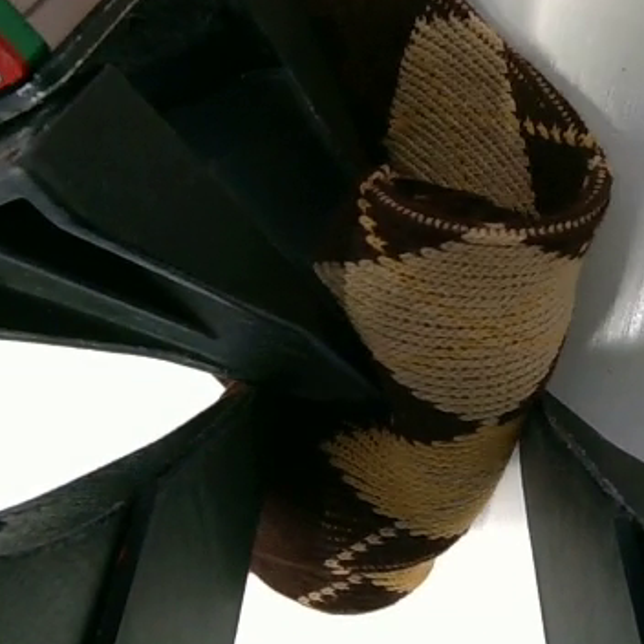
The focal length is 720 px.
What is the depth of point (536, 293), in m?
0.115
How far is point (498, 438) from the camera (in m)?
0.129
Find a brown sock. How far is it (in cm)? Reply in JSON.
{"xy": [450, 264], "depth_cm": 10.9}
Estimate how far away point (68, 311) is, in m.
0.124
